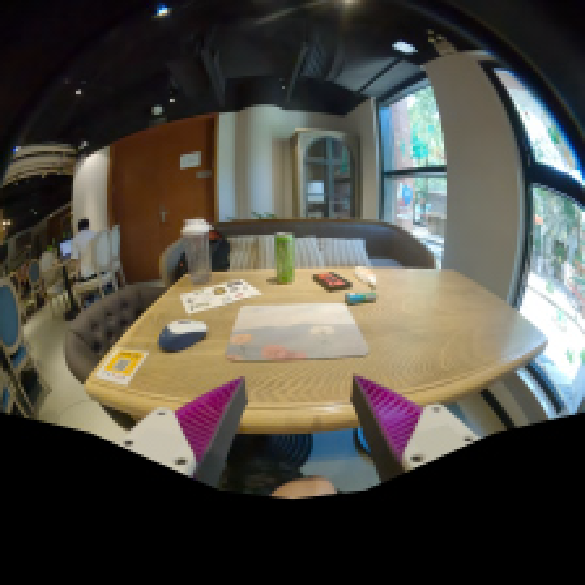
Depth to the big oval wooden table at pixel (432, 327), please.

Maybe 441 mm.

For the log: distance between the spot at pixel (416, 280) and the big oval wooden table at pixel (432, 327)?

They're about 324 mm apart.

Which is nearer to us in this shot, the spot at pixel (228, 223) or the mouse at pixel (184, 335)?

The mouse at pixel (184, 335), by the look of it.

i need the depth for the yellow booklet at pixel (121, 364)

Approximately 336 mm.

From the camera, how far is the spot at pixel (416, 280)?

The depth is 718 mm.

